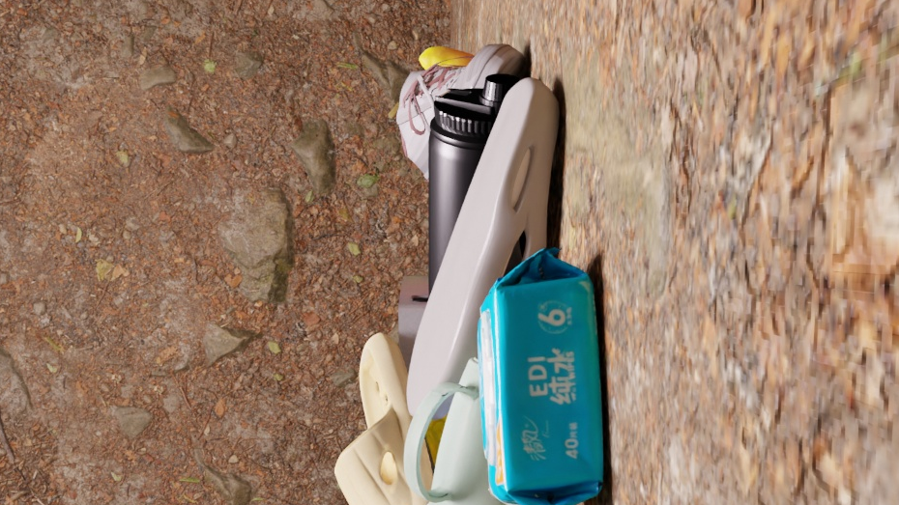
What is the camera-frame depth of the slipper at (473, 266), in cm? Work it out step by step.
Opposite edges: (542, 81), (414, 415)
True span across the line of sight ≈ 26.1 cm
Span in pixels = sqrt((542 - 414)^2 + (415 - 81)^2) = 358 px
Focal length ≈ 890 px
Depth = focal length * true span / span in pixels = 890 * 26.1 / 358 = 64.9 cm
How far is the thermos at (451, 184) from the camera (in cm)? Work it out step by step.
Opposite edges: (517, 75), (428, 287)
True span across the line of sight ≈ 19.0 cm
Span in pixels = sqrt((517 - 428)^2 + (287 - 75)^2) = 230 px
Depth = focal length * true span / span in pixels = 890 * 19.0 / 230 = 73.5 cm
